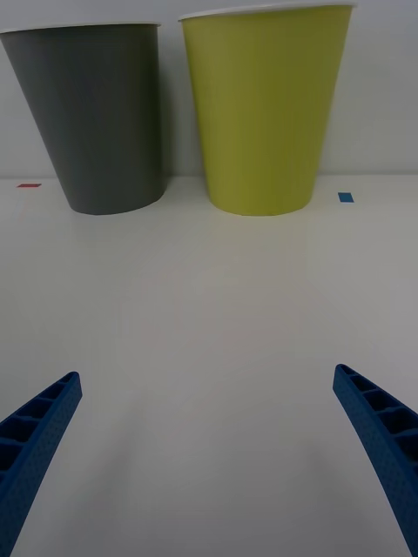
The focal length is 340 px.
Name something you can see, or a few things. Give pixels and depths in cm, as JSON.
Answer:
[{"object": "light green bin", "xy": [264, 114], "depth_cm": 39.1}, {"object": "gray bin", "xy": [97, 123], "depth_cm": 43.2}]

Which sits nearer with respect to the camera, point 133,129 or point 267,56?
point 267,56

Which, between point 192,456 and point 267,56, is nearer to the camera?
point 192,456

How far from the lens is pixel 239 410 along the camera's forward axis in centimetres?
22.8

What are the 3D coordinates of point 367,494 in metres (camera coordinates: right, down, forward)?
(0.085, 0.115, 0.181)

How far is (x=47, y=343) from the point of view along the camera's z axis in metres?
0.29

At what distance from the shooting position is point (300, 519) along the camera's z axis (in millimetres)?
174

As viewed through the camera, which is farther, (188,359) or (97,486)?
(188,359)

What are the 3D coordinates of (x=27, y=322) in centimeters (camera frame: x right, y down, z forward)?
(-16.7, 4.0, 31.5)

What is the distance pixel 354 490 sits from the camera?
0.599ft

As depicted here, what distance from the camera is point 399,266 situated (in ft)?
1.16

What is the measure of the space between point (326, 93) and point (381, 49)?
0.18 meters

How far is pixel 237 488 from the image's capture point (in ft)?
0.61

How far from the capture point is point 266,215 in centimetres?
47.3

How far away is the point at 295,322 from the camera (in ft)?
0.97

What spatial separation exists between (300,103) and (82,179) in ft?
1.00

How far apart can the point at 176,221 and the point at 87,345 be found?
241 millimetres

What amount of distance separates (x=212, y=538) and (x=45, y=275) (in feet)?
1.02
